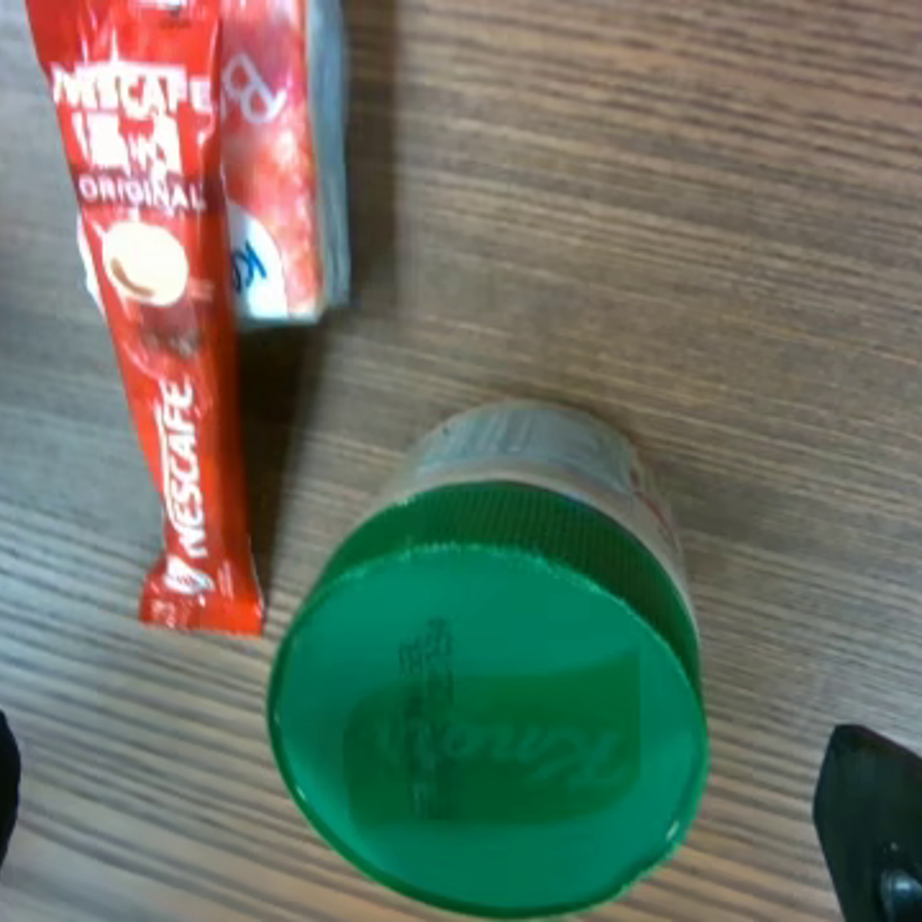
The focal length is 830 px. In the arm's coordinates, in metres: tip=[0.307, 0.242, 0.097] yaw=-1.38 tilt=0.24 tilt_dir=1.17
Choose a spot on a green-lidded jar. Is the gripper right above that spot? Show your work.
Green-lidded jar: pixel (490, 741)
Spot straight below the gripper: (450, 655)
Offset right in the image ≈ 0.005 m
Offset up in the image ≈ -0.014 m
Image right, in the arm's axes = (cos(yaw), sin(yaw)) = (cos(-1.38), sin(-1.38)) = (0.190, -0.982)
Image up, in the arm's axes = (-sin(yaw), cos(yaw)) = (0.982, 0.190)
Move = offset right × image right + offset up × image up = 0.005 × (0.190, -0.982) + (-0.014) × (0.982, 0.190) = (-0.013, -0.008) m
Target = tip + move = (0.307, 0.242) + (-0.013, -0.008) = (0.294, 0.234) m
Distance to move = √((-0.013)² + (-0.008)²) = 0.015 m
Lined up (within 0.02 m)? 0.015 < 0.02, so yes
